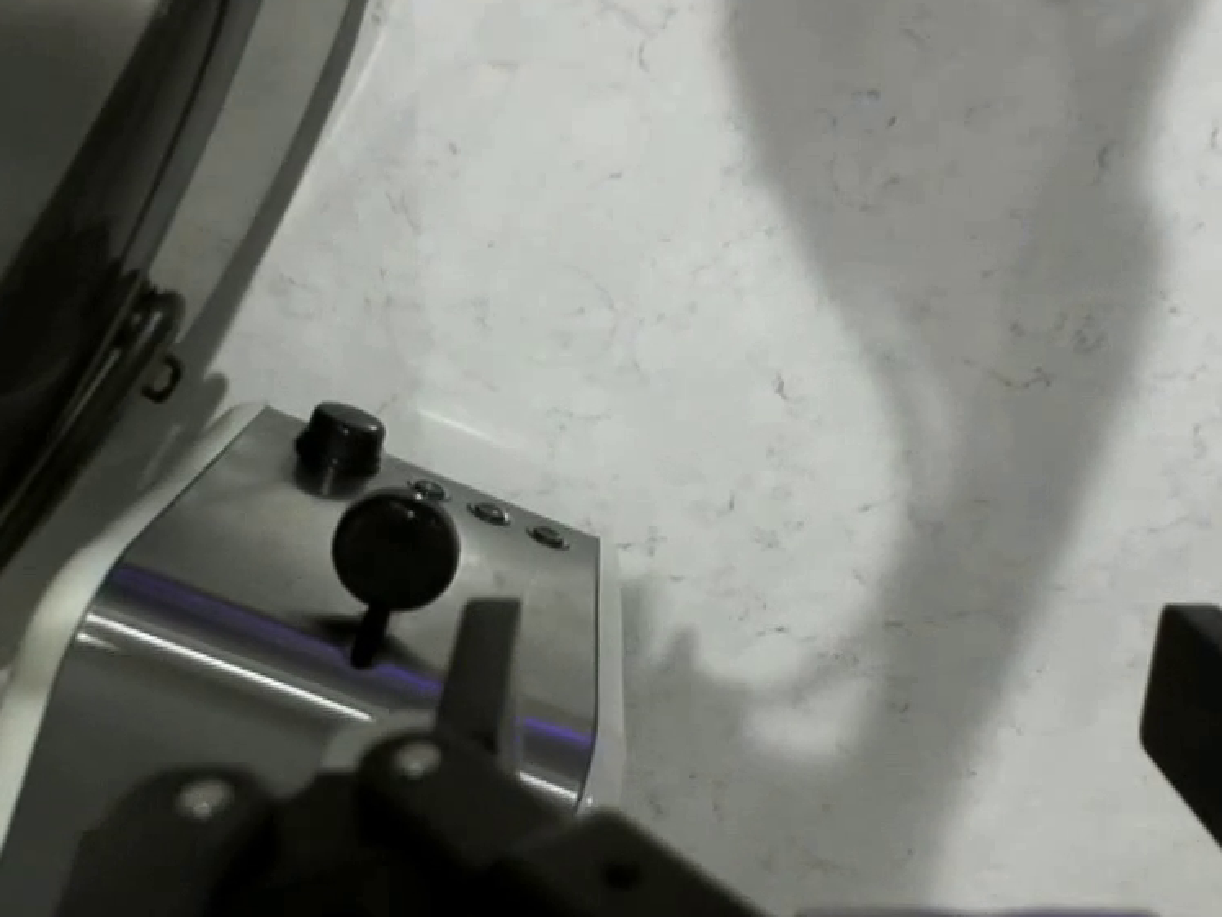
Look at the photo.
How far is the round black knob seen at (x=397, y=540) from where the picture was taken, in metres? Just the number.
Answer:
0.301
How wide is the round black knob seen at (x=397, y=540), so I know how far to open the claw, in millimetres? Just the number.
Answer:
32
